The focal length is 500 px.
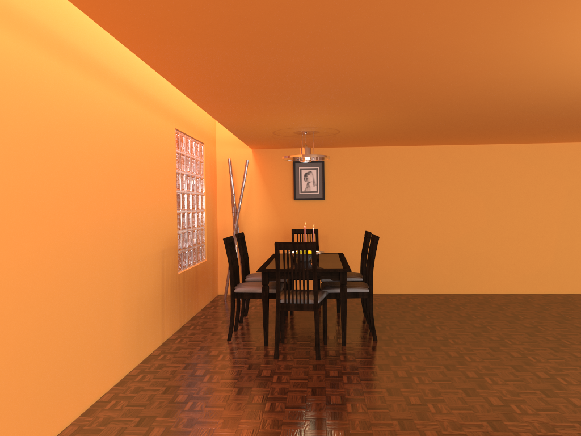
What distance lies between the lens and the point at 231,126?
424 cm

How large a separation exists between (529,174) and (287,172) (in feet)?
9.04

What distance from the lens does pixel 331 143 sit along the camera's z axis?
5.46m

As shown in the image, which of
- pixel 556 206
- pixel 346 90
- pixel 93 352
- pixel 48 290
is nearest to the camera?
pixel 48 290

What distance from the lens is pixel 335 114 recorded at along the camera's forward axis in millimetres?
3720

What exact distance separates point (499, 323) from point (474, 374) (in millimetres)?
1445

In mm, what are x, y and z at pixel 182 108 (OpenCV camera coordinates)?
(-966, -982, 4522)

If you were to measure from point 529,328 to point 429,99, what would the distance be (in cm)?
220

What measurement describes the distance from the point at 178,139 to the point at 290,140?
124cm

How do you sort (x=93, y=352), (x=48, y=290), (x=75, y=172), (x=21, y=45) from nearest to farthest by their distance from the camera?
(x=21, y=45)
(x=48, y=290)
(x=75, y=172)
(x=93, y=352)

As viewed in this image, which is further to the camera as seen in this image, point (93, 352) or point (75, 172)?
point (93, 352)

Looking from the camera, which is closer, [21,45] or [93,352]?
[21,45]

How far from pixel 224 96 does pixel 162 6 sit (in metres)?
1.39

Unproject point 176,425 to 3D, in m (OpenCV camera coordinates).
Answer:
(-0.54, 0.99, 2.41)

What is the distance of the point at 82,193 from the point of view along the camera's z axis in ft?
8.51

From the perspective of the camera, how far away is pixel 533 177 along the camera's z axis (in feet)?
18.8

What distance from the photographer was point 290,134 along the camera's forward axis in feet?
15.5

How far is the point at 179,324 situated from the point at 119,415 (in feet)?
5.90

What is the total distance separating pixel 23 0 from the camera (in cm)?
210

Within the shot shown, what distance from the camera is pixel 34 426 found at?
2137mm

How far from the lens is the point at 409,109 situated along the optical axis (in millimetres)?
3559

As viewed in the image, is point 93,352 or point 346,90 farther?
point 346,90

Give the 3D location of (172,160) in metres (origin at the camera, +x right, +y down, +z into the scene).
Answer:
(-0.98, -0.47, 4.19)
